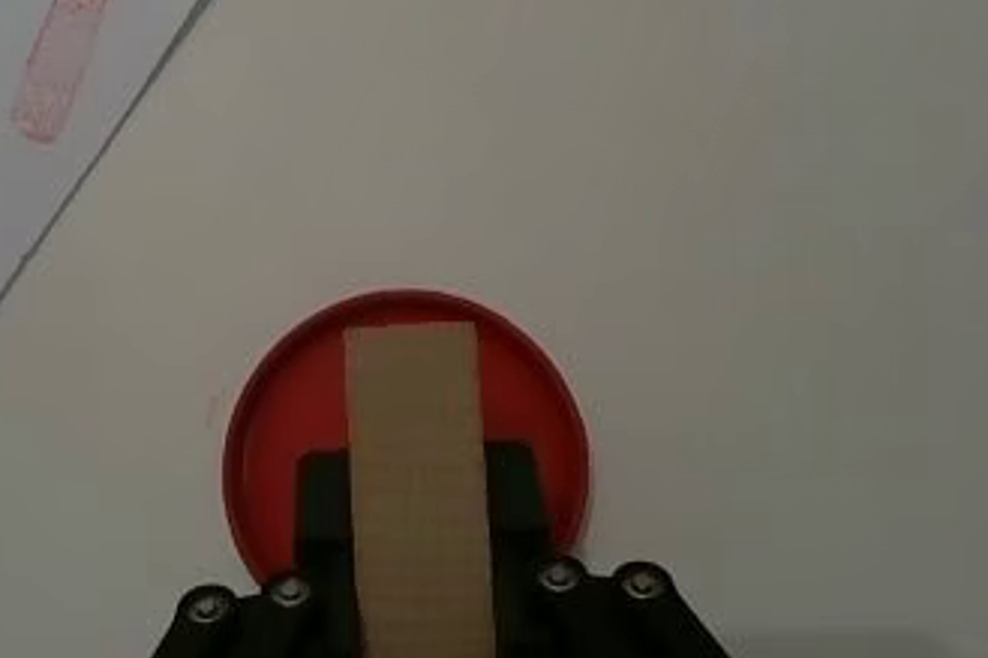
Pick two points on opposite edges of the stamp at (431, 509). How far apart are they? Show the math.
True span ≈ 1.7 cm
Edge pixels: (353, 513), (488, 507)
Span in the image = √((488 − 353)² + (513 − 507)²) = 135 px
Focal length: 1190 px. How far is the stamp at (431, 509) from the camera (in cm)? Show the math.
Depth = focal length × true span ÷ span in the image = 1190 × 1.7 ÷ 135 = 15.0 cm
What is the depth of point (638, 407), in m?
0.214
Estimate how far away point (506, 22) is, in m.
0.249
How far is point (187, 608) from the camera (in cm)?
14.4
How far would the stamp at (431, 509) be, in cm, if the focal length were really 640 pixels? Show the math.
Depth = focal length × true span ÷ span in the image = 640 × 1.7 ÷ 135 = 8.1 cm
